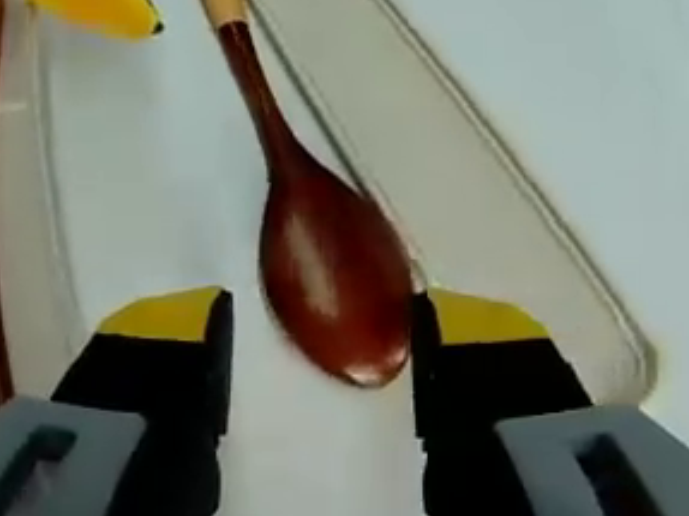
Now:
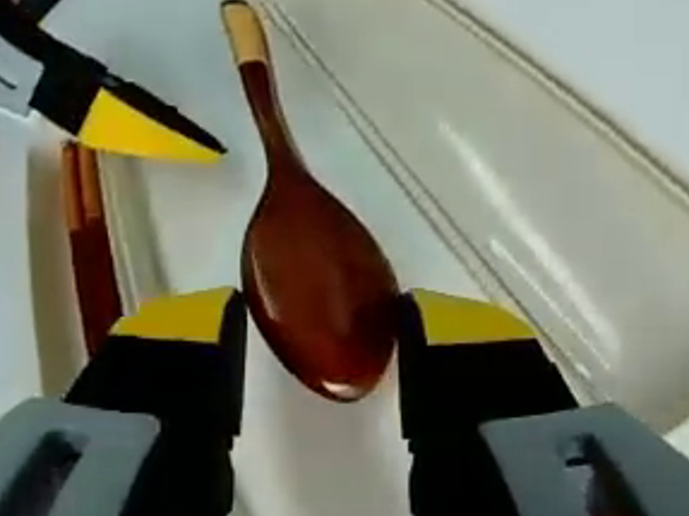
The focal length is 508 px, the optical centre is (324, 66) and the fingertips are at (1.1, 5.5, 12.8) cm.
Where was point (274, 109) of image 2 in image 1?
[266, 86]
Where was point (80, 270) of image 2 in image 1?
out of view
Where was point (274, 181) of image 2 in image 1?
[284, 167]
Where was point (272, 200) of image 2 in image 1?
[288, 186]
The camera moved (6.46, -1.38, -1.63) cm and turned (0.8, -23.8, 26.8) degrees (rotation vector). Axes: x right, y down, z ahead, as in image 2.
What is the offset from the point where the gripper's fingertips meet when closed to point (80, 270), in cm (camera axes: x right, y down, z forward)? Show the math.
Same point in image 1: out of view, so can't triangulate
Estimated depth ~ 17.9 cm
Right of the camera ~ -10.0 cm
Down from the camera ~ 8.3 cm
Offset = (right, down, depth) - fingertips = (-10.0, 8.3, 17.9) - (1.1, 5.5, 12.8) = (-11.1, 2.8, 5.1) cm
Would closing now pinch that exact spot? no
